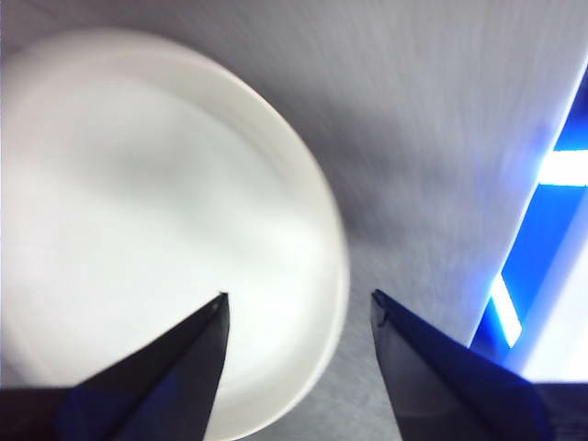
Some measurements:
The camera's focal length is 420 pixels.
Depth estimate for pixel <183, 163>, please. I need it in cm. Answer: 21 cm
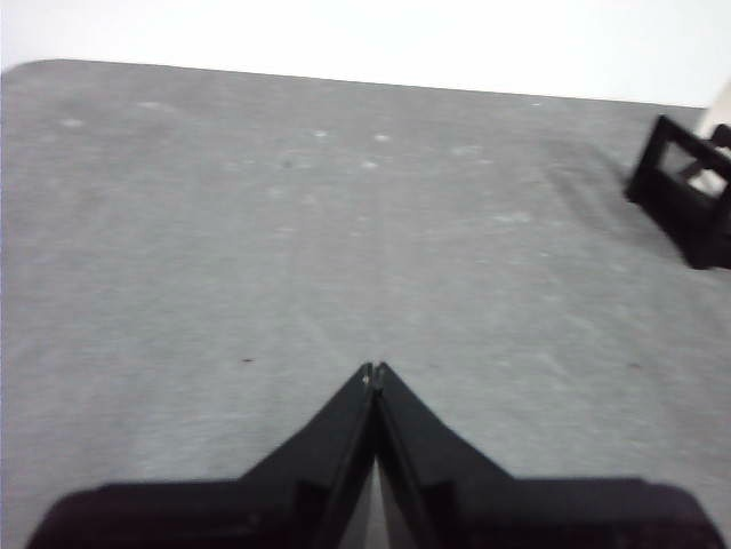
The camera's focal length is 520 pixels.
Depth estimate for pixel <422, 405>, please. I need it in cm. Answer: 11 cm
